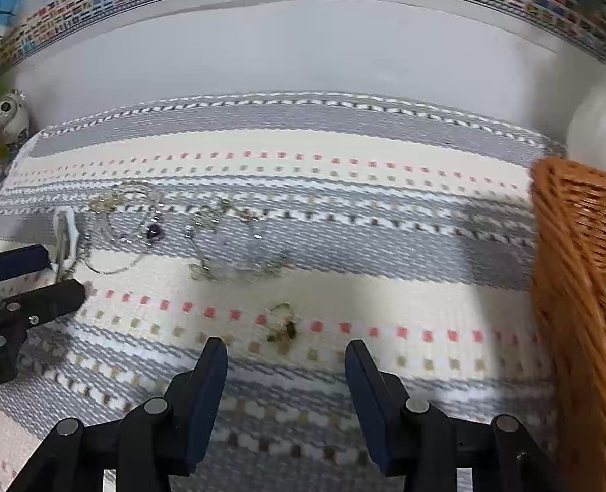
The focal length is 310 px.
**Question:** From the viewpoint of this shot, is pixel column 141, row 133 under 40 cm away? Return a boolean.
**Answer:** true

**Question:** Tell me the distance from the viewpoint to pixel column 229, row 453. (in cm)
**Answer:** I'd say 10.0 cm.

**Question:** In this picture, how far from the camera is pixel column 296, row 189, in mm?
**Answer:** Roughly 194 mm from the viewpoint.

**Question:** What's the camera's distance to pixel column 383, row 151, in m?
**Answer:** Depth: 0.216 m.

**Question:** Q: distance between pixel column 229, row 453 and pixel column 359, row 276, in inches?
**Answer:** Best guess: 4.0 in.

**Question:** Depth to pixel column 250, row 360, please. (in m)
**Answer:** 0.127 m or so.

